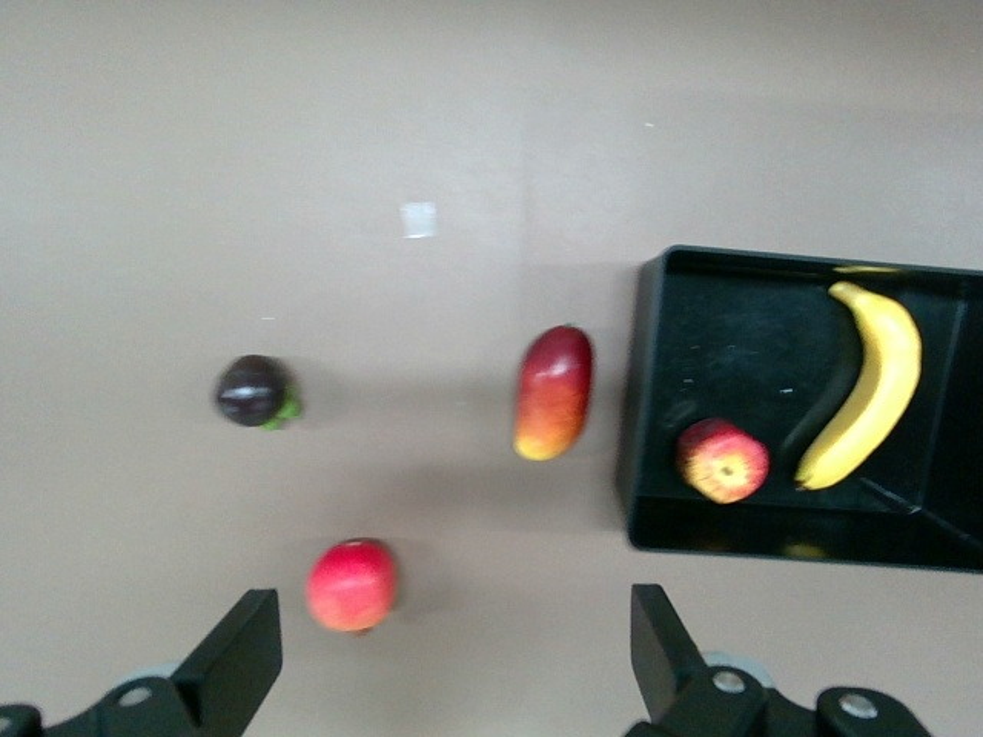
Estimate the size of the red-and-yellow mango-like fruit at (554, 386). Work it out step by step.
True size ≈ 11.7 cm
Opposite edges: (545, 460), (562, 326)
Size in pixels = √((562 − 545)² + (460 − 326)²) = 135 px
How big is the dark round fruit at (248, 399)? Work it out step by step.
True size ≈ 6.1 cm
Opposite edges: (240, 424), (263, 356)
Size in pixels = √((263 − 240)² + (424 − 356)²) = 72 px
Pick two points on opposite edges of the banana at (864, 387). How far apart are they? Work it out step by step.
True size ≈ 15.7 cm
Opposite edges: (850, 471), (881, 294)
Size in pixels = √((881 − 850)² + (471 − 294)²) = 180 px
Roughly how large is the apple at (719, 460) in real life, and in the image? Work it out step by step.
True size ≈ 7.6 cm
Opposite edges: (682, 435), (759, 486)
Size in pixels = √((759 − 682)² + (486 − 435)²) = 92 px
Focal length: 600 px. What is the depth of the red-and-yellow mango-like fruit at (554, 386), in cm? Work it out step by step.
Depth = focal length × true size / size in pixels = 600 × 11.7 / 135 = 52.0 cm
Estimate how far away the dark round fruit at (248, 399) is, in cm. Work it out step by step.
Depth = focal length × true size / size in pixels = 600 × 6.1 / 72 = 50.8 cm
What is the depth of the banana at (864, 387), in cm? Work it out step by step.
Depth = focal length × true size / size in pixels = 600 × 15.7 / 180 = 52.3 cm
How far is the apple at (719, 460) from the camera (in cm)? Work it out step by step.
Depth = focal length × true size / size in pixels = 600 × 7.6 / 92 = 49.6 cm
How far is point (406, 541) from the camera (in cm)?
57.3
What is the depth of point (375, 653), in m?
0.593
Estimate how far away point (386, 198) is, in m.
0.518
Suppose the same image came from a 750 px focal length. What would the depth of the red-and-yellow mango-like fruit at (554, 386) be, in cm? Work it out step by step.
Depth = focal length × true size / size in pixels = 750 × 11.7 / 135 = 65.0 cm
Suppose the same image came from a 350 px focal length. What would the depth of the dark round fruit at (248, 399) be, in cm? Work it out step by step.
Depth = focal length × true size / size in pixels = 350 × 6.1 / 72 = 29.7 cm
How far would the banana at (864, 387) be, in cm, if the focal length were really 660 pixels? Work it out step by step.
Depth = focal length × true size / size in pixels = 660 × 15.7 / 180 = 57.6 cm
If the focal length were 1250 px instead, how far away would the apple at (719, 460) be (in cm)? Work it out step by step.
Depth = focal length × true size / size in pixels = 1250 × 7.6 / 92 = 103.3 cm
